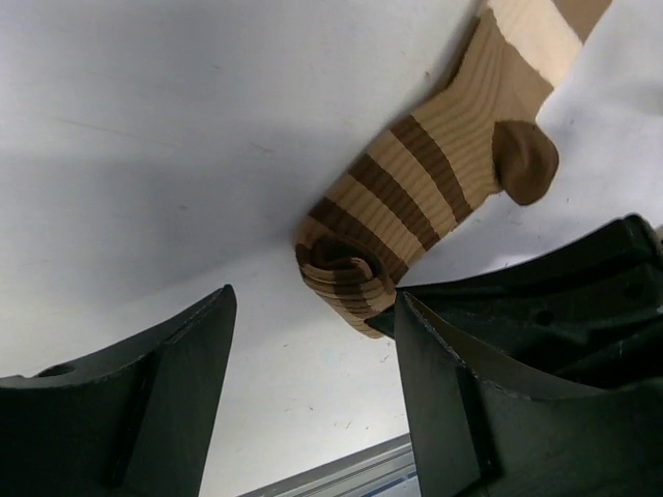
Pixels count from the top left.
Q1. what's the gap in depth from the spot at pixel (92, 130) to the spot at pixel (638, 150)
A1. approximately 18.0 cm

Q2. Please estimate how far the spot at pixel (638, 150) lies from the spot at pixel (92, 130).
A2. approximately 35.2 cm

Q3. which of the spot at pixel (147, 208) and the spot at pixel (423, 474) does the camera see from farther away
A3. the spot at pixel (147, 208)

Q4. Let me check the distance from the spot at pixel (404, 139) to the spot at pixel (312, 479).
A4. approximately 27.4 cm

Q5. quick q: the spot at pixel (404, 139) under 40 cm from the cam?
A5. yes

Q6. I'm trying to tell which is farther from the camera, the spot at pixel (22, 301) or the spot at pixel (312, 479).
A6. the spot at pixel (312, 479)

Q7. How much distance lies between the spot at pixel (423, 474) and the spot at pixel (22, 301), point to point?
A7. approximately 13.7 cm

